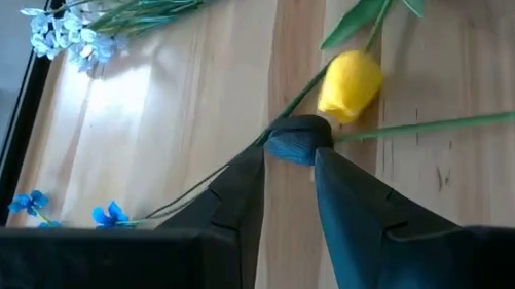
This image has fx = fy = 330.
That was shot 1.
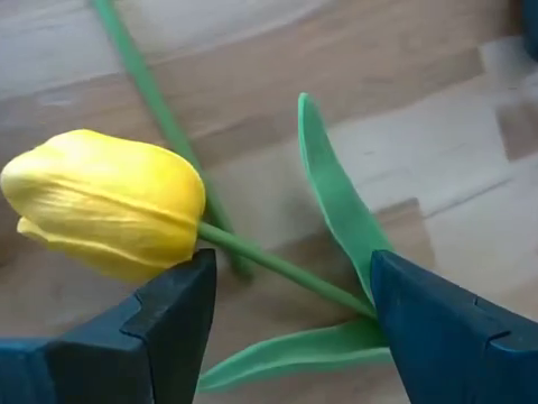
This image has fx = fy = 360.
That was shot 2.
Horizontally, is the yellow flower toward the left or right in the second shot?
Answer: left
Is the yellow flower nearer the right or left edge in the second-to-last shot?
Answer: right
